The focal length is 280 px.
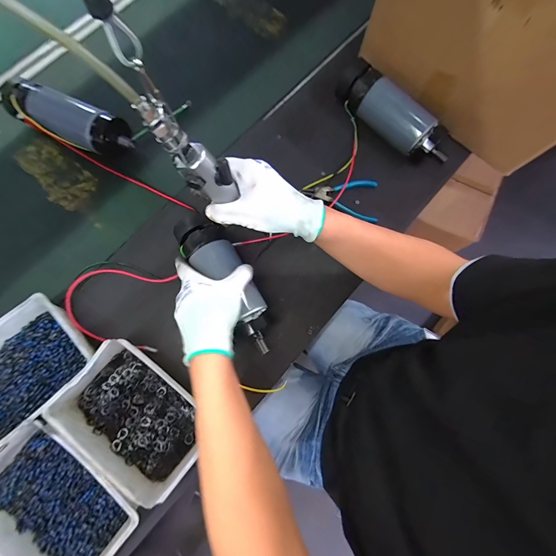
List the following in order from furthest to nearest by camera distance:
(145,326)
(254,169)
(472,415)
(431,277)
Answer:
(145,326)
(431,277)
(254,169)
(472,415)

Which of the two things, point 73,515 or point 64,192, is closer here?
point 73,515

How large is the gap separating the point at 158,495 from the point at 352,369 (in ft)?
1.187

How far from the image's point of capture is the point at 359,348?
0.590 meters

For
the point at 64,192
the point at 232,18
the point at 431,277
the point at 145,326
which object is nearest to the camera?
the point at 431,277

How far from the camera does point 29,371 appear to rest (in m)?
0.425

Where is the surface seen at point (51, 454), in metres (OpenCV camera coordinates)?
(-0.329, 0.257, 0.404)

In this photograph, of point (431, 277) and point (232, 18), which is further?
point (232, 18)

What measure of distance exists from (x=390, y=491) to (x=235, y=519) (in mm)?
139

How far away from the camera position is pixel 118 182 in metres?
0.509

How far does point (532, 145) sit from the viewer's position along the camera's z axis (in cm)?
56.6

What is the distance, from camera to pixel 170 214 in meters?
0.461

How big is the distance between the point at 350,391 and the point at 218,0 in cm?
87.8

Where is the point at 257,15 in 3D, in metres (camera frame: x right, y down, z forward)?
(-0.046, -0.587, 0.624)

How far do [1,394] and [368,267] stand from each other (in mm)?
574

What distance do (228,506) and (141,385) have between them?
23.4cm

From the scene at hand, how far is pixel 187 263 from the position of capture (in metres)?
0.417

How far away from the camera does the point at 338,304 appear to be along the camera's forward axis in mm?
479

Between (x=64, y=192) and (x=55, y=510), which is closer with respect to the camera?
(x=55, y=510)

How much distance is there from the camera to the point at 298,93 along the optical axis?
1.703ft

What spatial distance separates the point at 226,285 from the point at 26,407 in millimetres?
359

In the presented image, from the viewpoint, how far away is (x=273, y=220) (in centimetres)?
34.0

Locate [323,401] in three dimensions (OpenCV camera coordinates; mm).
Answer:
(90, 244, 549)
